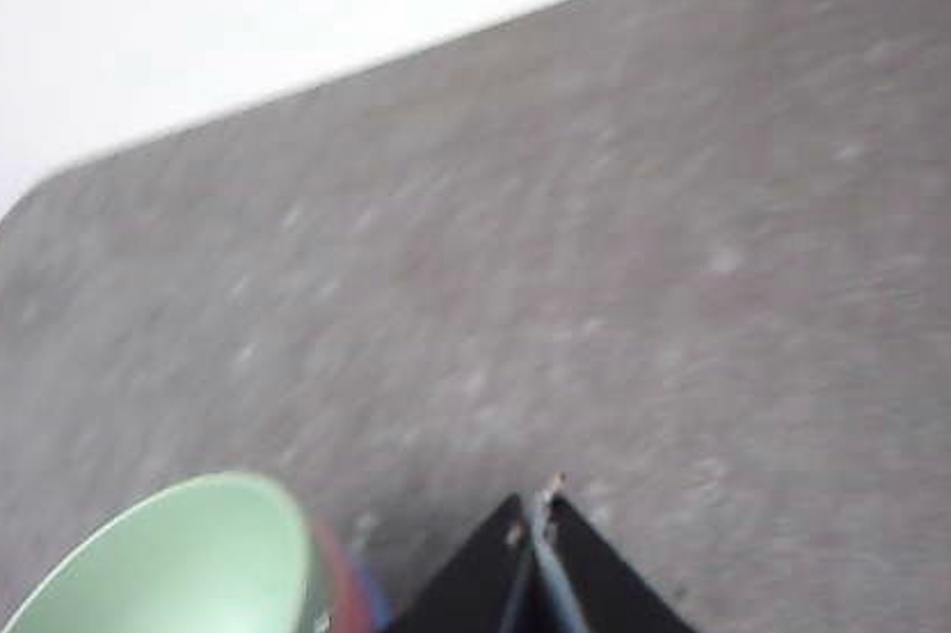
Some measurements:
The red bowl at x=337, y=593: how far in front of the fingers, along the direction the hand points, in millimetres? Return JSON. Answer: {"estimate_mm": 169}
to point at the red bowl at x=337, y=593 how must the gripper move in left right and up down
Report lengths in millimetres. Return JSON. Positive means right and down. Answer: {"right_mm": -64, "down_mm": 134}
